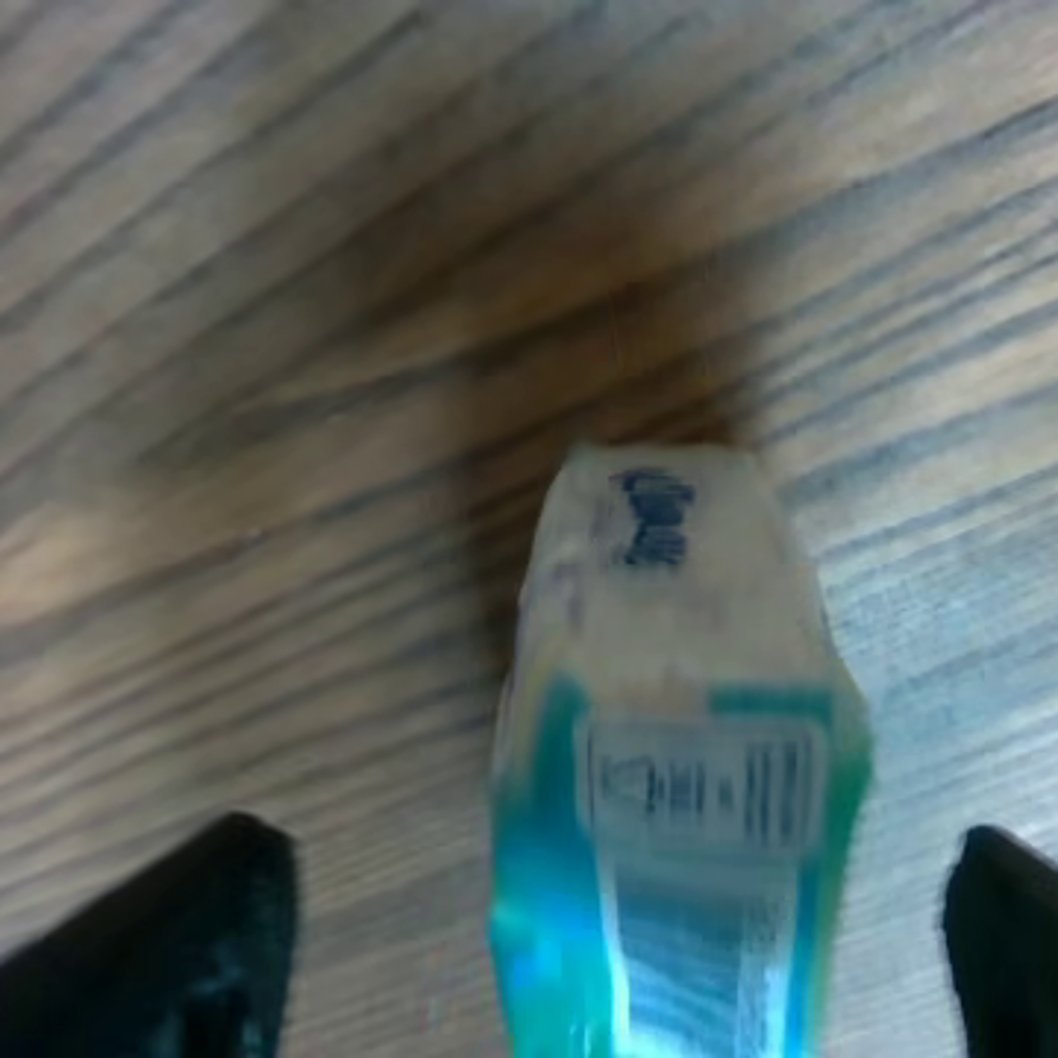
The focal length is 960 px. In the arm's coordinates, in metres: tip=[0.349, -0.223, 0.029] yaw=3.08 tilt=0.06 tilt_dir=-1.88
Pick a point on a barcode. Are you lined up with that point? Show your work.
Barcode: pixel (703, 938)
Spot straight below the gripper: (601, 868)
Offset right in the picture ≈ 0.007 m
Offset up in the picture ≈ 0.008 m, ignoring height (the point only appears below the landing spot because of the viewpoint)
Picture right, in the arm's axes = (cos(yaw), sin(yaw)) = (cos(3.08), sin(3.08)) = (-0.998, 0.062)
Picture up, in the arm's axes = (-sin(yaw), cos(yaw)) = (-0.062, -0.998)
Move = offset right × picture right + offset up × picture up = 0.007 × (-0.998, 0.062) + 0.008 × (-0.062, -0.998) = (-0.007, -0.008) m
New position = tip + move = (0.349, -0.223) + (-0.007, -0.008) = (0.342, -0.231) m
Distance to move = √((-0.007)² + (-0.008)²) = 0.011 m
Lined up (within 0.02 m)? 0.011 < 0.02, so yes
